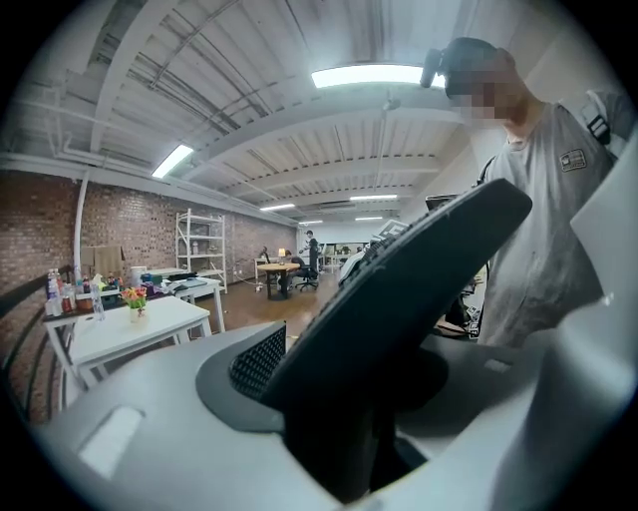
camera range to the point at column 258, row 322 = 210 cm.
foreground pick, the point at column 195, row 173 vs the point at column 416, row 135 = The point at column 416, row 135.
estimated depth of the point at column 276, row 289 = 386 cm.
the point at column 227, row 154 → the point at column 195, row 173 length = 99 cm.
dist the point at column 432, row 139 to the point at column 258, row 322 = 419 cm.
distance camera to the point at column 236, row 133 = 173 cm.
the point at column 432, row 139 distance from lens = 186 cm.
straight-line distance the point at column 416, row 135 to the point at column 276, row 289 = 450 cm.
